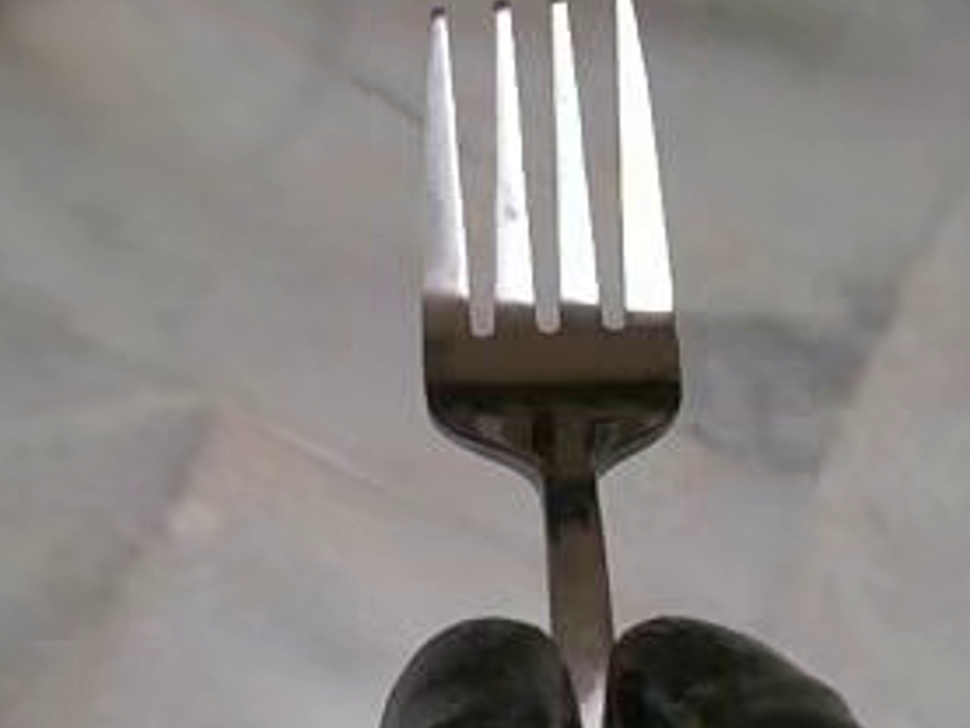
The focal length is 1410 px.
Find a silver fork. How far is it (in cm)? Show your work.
Location: (562, 400)
Opposite edges: (428, 390), (677, 390)
Span in pixels = 677 - 428 = 249 px
True span ≈ 2.2 cm
Depth = focal length × true span / span in pixels = 1410 × 2.2 / 249 = 12.5 cm
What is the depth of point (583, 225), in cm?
12.8
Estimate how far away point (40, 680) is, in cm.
67.4
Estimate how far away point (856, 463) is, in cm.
73.6
